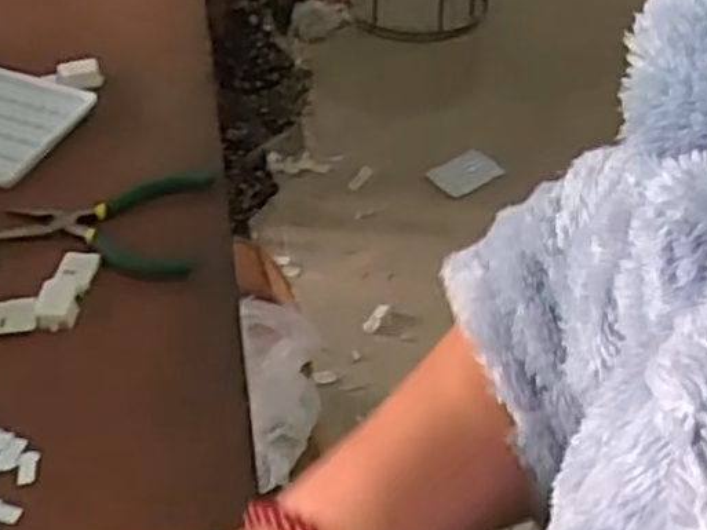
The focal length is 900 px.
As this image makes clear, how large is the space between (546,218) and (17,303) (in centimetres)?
29.3

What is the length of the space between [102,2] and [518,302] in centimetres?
51.5

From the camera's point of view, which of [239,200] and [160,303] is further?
[239,200]

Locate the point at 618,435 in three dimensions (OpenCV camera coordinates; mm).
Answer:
(76, 49, 250)

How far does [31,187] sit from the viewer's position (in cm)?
58.8

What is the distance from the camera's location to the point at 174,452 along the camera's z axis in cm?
44.9

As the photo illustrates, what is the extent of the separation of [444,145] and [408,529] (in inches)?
67.61

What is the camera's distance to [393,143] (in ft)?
6.364

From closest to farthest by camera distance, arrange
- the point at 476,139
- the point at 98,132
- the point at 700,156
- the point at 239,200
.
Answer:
the point at 700,156, the point at 98,132, the point at 239,200, the point at 476,139

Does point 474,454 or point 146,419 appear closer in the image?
point 474,454

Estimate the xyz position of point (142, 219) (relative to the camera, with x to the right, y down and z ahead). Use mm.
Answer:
(-125, -27, 557)

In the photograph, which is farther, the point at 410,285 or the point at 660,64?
the point at 410,285

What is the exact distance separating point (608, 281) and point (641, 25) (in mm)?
107

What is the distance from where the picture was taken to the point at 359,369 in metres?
1.417

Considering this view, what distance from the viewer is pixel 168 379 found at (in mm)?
475

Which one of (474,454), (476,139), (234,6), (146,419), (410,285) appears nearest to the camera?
(474,454)

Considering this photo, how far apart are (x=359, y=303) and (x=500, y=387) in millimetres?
1141

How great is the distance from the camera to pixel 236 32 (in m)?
0.966

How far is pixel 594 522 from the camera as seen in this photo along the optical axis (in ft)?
0.847

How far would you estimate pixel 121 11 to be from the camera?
2.412 ft

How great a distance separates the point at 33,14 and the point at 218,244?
0.319 m

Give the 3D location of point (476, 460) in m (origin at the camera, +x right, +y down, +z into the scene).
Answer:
(0.048, 0.077, 0.347)

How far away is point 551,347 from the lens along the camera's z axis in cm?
34.5
